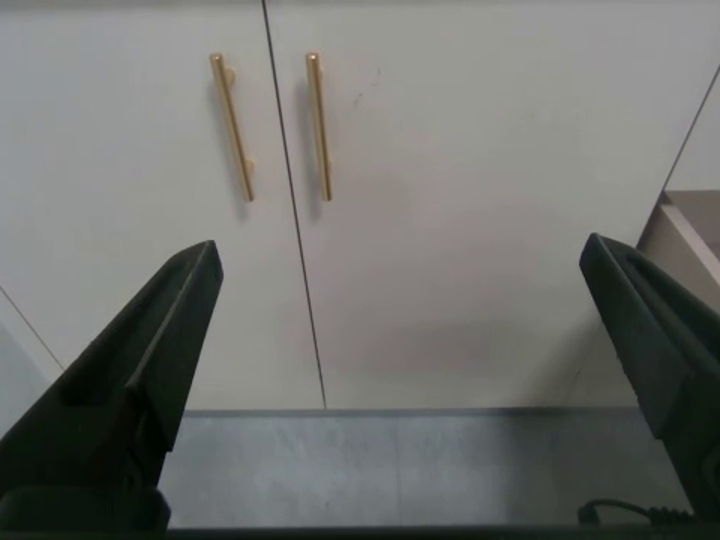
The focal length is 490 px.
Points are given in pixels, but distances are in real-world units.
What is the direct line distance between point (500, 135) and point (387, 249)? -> Estimated: 175 millimetres.
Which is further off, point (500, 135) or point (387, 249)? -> I think point (387, 249).
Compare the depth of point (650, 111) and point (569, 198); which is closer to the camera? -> Should be point (650, 111).
